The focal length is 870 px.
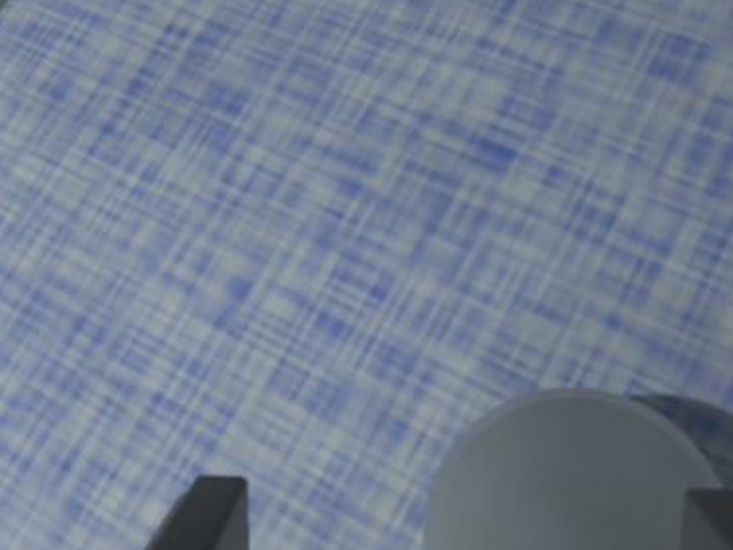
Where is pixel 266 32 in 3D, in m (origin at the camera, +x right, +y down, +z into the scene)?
(-0.041, -0.099, 0.358)

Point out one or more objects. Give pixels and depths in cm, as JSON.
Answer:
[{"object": "can", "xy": [564, 527], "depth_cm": 23.5}]

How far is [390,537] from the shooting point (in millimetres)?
278

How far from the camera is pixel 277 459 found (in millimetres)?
295

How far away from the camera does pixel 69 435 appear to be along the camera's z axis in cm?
31.5

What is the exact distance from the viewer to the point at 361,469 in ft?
0.945

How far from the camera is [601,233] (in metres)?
0.299

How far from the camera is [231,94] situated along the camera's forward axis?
0.351 m

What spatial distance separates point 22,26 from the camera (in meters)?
0.387

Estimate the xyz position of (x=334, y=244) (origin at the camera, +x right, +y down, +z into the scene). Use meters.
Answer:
(-0.012, -0.011, 0.319)

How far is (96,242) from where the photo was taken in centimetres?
34.1

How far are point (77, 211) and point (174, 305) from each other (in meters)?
0.061
